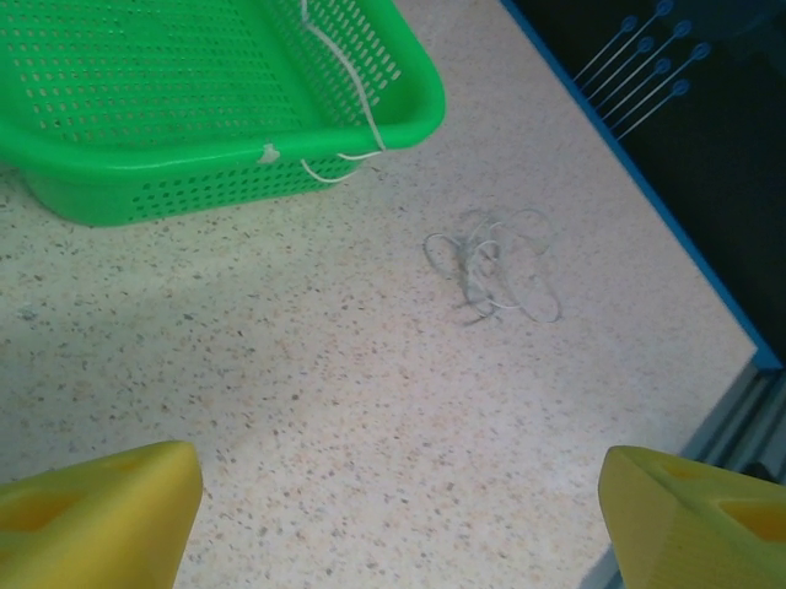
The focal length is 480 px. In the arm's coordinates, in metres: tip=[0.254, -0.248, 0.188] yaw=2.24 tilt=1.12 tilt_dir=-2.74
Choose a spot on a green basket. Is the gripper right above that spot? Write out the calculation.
Green basket: at (149, 109)
Spot straight below the gripper: (219, 544)
Gap right in the image ≈ -0.099 m
Gap up in the image ≈ 0.245 m
Image right, in the arm's axes = (cos(yaw), sin(yaw)) = (cos(2.24), sin(2.24)) = (-0.620, 0.784)
Image up, in the arm's axes = (-sin(yaw), cos(yaw)) = (-0.784, -0.620)
Move = gap right × image right + gap up × image up = -0.099 × (-0.620, 0.784) + 0.245 × (-0.784, -0.620) = (-0.131, -0.230) m
Goal = tip + move = (0.254, -0.248) + (-0.131, -0.230) = (0.123, -0.478) m
Distance to move = √((-0.131)² + (-0.230)²) = 0.265 m
Lined up (within 0.02 m)? 0.265 ≥ 0.02, so no
